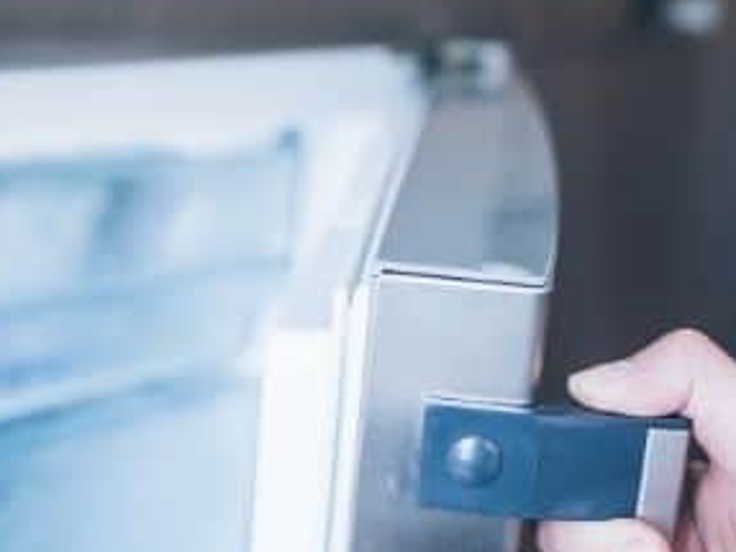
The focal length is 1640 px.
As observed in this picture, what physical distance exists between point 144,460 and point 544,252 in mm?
672

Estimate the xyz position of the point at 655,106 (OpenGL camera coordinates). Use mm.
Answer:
(248, 147, -1458)

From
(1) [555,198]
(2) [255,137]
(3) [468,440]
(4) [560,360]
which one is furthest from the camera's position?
(4) [560,360]

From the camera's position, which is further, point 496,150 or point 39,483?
point 39,483

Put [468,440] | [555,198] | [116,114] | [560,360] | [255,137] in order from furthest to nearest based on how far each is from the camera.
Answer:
[560,360] → [255,137] → [116,114] → [555,198] → [468,440]

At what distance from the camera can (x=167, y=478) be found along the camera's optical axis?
3.67 feet

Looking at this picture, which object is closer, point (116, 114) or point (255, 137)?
point (116, 114)

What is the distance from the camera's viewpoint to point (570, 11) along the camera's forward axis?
1318mm

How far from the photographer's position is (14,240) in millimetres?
994

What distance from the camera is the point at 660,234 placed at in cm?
152

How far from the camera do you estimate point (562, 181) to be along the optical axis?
1.31 metres

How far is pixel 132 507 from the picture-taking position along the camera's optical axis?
44.1 inches

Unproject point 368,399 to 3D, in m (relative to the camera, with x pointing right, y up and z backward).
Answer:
(0.00, -0.03, -0.43)

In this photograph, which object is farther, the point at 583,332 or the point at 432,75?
the point at 583,332

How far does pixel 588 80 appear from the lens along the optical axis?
135 centimetres

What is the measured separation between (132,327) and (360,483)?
0.63m

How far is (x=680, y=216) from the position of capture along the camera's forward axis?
61.4 inches

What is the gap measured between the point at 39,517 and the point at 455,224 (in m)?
0.67

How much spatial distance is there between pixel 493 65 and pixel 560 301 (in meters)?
0.36

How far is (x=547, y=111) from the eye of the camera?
50.9 inches

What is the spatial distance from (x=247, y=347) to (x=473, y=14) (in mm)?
262

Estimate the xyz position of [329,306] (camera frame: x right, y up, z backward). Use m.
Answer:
(-0.01, -0.01, -0.47)

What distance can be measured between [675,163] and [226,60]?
754mm
